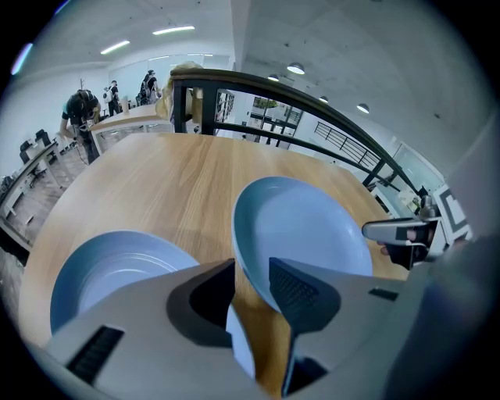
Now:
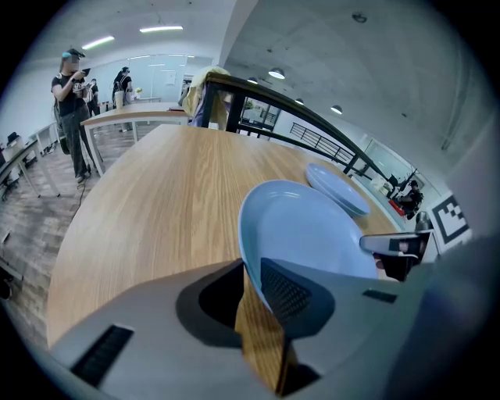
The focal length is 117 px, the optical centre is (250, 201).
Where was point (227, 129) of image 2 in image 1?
[203, 129]
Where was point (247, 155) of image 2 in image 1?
[171, 169]
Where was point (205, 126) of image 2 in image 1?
[181, 127]
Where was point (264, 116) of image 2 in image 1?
[287, 115]
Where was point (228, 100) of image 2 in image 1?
[200, 96]
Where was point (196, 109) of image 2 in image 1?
[170, 111]
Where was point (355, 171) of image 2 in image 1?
[380, 180]
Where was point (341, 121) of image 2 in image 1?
[367, 121]
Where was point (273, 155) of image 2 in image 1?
[225, 163]
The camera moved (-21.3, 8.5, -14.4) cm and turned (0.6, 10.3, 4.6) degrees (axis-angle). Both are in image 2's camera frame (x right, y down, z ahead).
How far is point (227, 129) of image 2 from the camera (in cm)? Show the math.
Same point in image 1: (203, 129)
Lens distortion: too large to triangulate
Estimated depth ≈ 59.1 cm
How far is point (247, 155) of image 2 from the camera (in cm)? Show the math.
Same point in image 1: (171, 169)
Lens distortion: too large to triangulate
Estimated depth ≈ 34.3 cm
